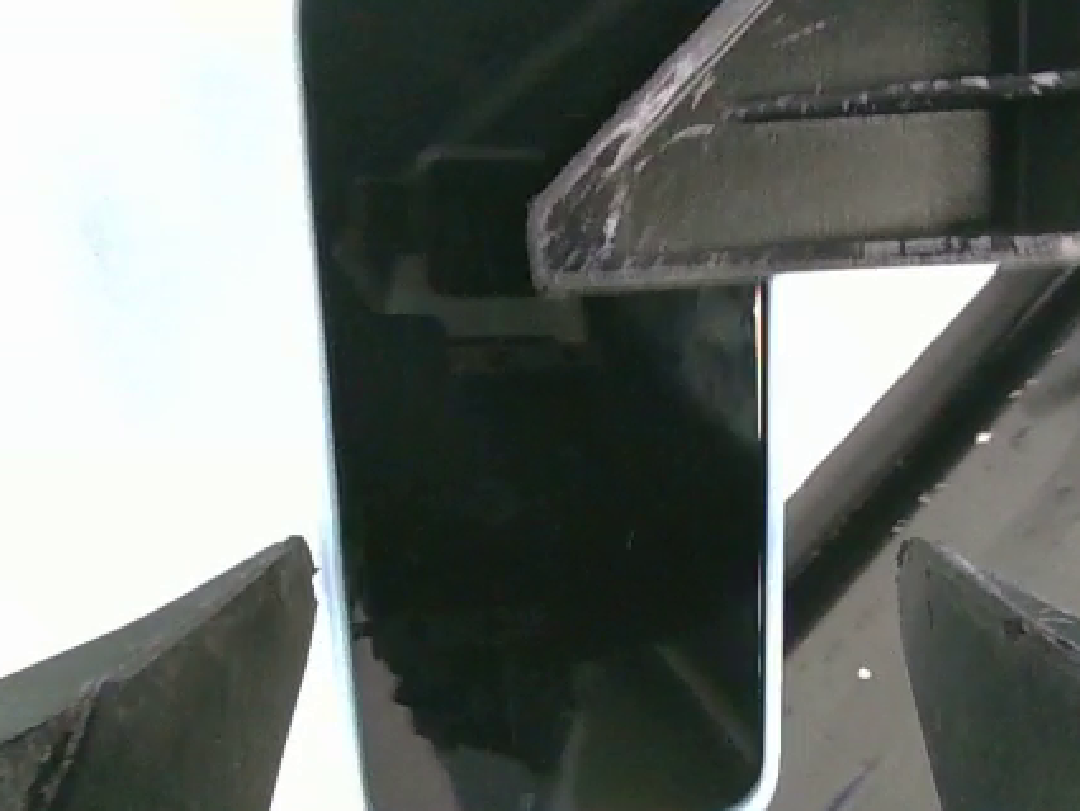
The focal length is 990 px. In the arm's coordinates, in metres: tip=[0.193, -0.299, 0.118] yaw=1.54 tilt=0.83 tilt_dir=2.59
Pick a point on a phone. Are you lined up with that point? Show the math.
Phone: pixel (533, 591)
Where the gripper would land if it went straight down: (566, 542)
Gap right in the image ≈ -0.005 m
Gap up in the image ≈ -0.008 m
Image right, in the arm's axes = (cos(yaw), sin(yaw)) = (cos(1.54), sin(1.54)) = (0.031, 1.000)
Image up, in the arm's axes = (-sin(yaw), cos(yaw)) = (-1.000, 0.031)
Move = gap right · image right + gap up · image up = -0.005 · (0.031, 1.000) + (-0.008) · (-1.000, 0.031) = (0.008, -0.005) m
Target = tip + move = (0.193, -0.299) + (0.008, -0.005) = (0.201, -0.304) m
Length of the move = √(0.008² + (-0.005)²) = 0.009 m
Lined up (within 0.02 m)? 0.009 < 0.02, so yes
